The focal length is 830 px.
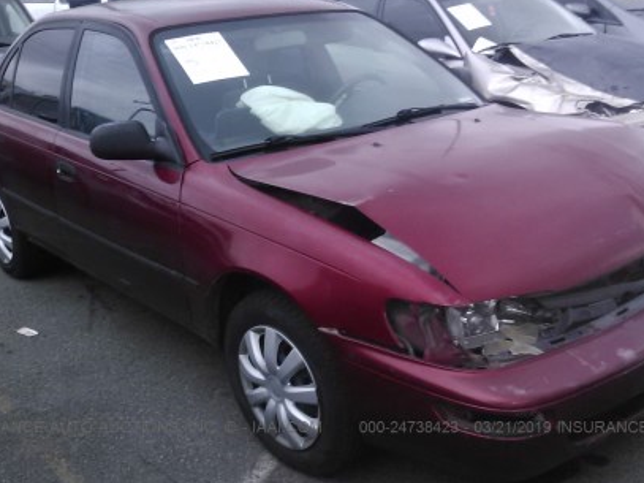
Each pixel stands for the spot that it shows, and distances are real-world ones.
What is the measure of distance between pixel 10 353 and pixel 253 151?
6.21 ft

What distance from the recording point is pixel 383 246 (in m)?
2.66

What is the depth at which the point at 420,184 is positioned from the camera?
9.49 feet

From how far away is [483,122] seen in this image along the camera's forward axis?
11.7ft

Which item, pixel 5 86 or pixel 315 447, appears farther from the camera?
pixel 5 86

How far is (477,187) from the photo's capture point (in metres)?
2.86

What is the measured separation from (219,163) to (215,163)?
0.01m

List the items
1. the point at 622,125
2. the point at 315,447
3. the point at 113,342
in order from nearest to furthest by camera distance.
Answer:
the point at 315,447
the point at 622,125
the point at 113,342

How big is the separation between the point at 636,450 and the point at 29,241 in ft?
11.8

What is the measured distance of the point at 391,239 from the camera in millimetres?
2674

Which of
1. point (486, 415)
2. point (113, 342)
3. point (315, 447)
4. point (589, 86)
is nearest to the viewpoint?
point (486, 415)

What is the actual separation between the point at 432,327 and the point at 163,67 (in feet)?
5.79

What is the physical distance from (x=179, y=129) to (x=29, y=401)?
1.47 metres

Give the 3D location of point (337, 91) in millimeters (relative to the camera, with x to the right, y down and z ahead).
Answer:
(72, -681, 3746)

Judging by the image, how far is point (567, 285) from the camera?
2.54 m

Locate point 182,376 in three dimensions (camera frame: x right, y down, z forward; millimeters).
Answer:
(-653, 631, 3921)

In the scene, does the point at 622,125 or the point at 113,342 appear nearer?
the point at 622,125

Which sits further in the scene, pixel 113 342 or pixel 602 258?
pixel 113 342

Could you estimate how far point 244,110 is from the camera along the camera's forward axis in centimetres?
350

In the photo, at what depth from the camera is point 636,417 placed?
265cm

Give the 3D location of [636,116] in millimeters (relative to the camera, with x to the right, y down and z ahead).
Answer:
(2035, -808, 5291)

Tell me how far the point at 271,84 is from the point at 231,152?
0.48 m

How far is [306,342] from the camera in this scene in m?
2.80
